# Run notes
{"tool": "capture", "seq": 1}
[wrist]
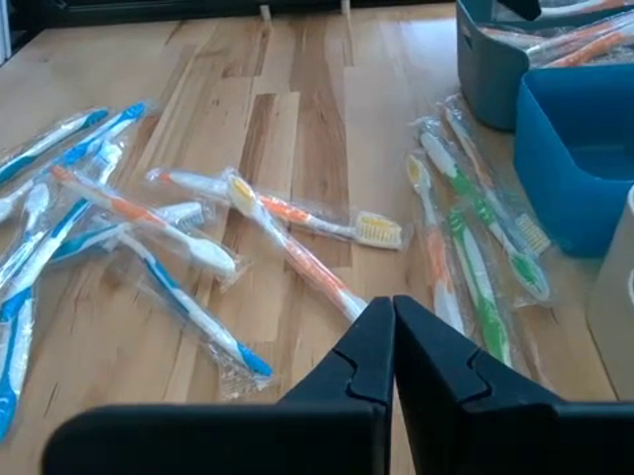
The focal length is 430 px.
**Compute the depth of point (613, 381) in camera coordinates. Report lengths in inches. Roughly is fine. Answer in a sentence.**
Relative to the camera, point (613, 381) sits at a depth of 8 inches.

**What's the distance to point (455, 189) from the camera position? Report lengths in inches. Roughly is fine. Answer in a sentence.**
The depth at point (455, 189) is 12 inches.

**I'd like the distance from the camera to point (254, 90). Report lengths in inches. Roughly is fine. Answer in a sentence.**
Seen from the camera, point (254, 90) lies at a depth of 17 inches.

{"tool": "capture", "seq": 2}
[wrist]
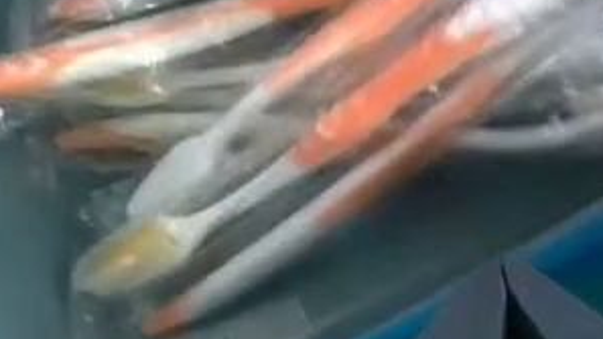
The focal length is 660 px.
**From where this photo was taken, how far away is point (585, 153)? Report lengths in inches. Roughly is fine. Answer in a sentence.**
In this image, the depth of point (585, 153) is roughly 6 inches.

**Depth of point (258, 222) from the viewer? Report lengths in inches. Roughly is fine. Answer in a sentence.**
From the lens, point (258, 222) is about 7 inches away.

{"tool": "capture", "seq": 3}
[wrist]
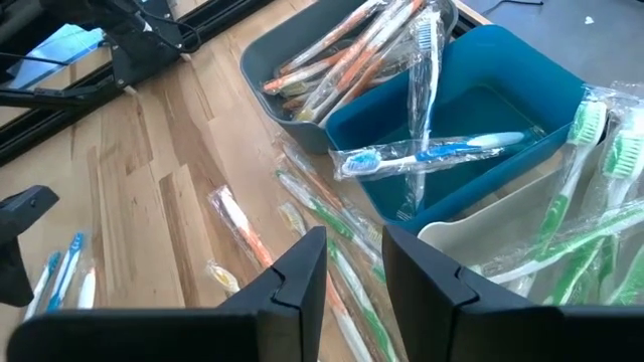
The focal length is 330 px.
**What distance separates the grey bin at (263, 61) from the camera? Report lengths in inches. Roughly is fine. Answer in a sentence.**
The grey bin at (263, 61) has a depth from the camera of 15 inches.

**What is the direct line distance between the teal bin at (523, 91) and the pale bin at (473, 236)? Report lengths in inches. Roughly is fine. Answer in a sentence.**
The real-world distance between the teal bin at (523, 91) and the pale bin at (473, 236) is approximately 6 inches.

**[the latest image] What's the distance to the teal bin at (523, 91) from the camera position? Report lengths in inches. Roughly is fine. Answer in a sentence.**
The depth at the teal bin at (523, 91) is 12 inches.

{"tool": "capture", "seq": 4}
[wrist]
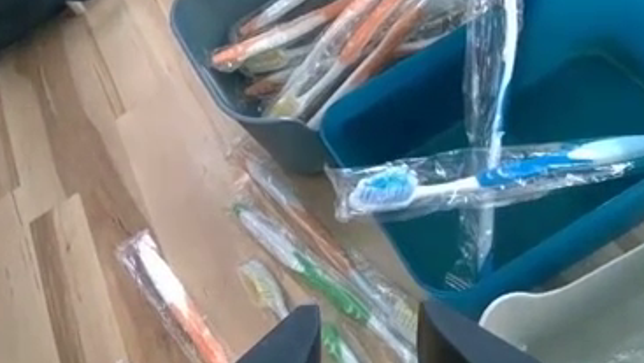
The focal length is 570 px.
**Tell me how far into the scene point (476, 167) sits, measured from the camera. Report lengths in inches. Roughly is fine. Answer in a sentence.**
The estimated depth of point (476, 167) from the camera is 11 inches.

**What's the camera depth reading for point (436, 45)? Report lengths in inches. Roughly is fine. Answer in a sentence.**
Relative to the camera, point (436, 45) sits at a depth of 12 inches.

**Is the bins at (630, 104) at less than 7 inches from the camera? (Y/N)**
N

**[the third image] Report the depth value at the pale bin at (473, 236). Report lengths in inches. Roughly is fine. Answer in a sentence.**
The z-distance from the camera to the pale bin at (473, 236) is 10 inches.

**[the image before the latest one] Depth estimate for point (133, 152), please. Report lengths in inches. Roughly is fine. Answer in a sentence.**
Relative to the camera, point (133, 152) sits at a depth of 18 inches.

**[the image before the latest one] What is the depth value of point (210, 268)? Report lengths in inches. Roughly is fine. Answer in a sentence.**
Measured from the camera, point (210, 268) is 13 inches away.

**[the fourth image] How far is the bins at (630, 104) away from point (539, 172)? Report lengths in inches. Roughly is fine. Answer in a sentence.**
From the bins at (630, 104) to point (539, 172) it is 3 inches.

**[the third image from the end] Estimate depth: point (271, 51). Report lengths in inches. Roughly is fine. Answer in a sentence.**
Point (271, 51) has a depth from the camera of 7 inches.

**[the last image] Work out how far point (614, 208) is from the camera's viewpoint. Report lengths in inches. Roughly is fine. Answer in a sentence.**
The z-distance from the camera to point (614, 208) is 9 inches.

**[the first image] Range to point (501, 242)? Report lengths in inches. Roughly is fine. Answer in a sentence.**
The distance from the camera to point (501, 242) is 10 inches.

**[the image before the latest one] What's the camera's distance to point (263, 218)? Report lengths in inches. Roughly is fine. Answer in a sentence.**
The photo places point (263, 218) at a depth of 13 inches.

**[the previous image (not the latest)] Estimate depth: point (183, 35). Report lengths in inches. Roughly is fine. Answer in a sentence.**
Point (183, 35) lies at roughly 21 inches from the camera.

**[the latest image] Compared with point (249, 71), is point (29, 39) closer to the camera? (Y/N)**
N

